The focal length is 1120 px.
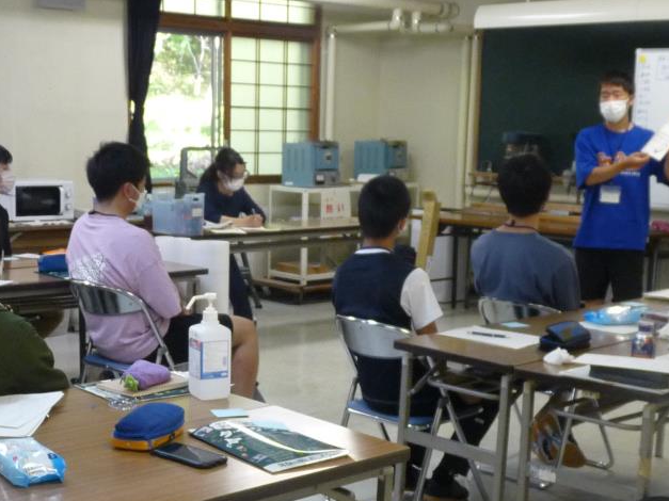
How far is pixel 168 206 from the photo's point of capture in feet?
21.9

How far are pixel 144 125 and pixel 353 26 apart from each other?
207 centimetres

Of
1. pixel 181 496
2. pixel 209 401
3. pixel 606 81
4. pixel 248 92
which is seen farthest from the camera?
pixel 248 92

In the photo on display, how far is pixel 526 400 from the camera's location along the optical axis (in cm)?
332

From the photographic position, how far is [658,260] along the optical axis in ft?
25.0

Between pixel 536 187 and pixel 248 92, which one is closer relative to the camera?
pixel 536 187

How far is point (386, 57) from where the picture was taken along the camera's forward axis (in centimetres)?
983

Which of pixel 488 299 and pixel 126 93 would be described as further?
pixel 126 93

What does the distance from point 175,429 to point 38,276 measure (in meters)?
2.70

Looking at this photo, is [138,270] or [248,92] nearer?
[138,270]

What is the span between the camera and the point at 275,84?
30.8 feet

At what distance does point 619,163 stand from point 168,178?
13.5 feet

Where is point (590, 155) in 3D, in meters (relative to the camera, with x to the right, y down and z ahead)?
(1.27, -0.47, 5.64)

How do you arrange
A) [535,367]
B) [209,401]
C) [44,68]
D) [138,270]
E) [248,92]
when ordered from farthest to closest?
[248,92], [44,68], [138,270], [535,367], [209,401]

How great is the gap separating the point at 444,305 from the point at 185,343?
4.39m

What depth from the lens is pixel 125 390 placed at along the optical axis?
102 inches

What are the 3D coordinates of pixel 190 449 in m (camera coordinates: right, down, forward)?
(-0.28, 0.39, 2.14)

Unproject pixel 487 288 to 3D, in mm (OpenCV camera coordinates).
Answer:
(566, 144, 4174)

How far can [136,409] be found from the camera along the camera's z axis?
2.26m

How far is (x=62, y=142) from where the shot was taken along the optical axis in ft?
26.0

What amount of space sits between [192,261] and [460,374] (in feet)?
7.26

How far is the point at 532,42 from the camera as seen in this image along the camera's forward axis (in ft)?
27.8

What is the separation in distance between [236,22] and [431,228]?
247 cm
